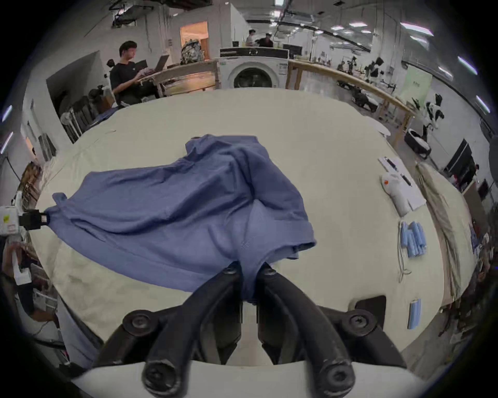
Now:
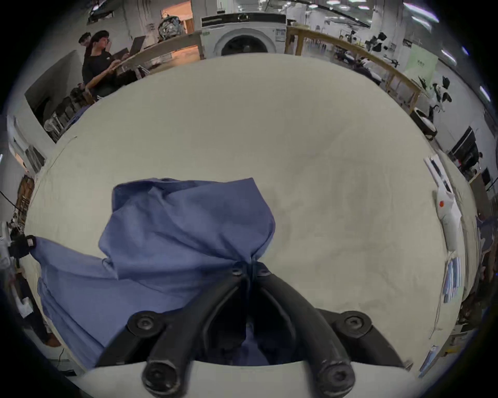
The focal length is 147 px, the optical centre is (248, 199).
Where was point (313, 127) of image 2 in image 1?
[286, 139]
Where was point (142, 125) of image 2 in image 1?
[187, 131]
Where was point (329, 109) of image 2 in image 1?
[300, 130]
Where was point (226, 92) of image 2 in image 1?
[240, 118]
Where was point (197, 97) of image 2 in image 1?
[222, 119]
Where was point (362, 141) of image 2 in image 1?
[317, 146]
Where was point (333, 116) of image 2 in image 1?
[301, 133]
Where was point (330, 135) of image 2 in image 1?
[295, 143]
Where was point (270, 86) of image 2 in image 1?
[266, 116]
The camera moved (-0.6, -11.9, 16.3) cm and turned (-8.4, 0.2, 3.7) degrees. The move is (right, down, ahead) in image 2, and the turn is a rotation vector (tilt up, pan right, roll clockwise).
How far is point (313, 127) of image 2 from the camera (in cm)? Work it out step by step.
Same point in image 1: (286, 139)
Lens distortion: too large to triangulate
Depth by eye: about 19.0 cm
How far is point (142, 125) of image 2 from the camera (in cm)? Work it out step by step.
Same point in image 1: (187, 131)
Lens distortion: too large to triangulate
Depth by eye: about 21.4 cm
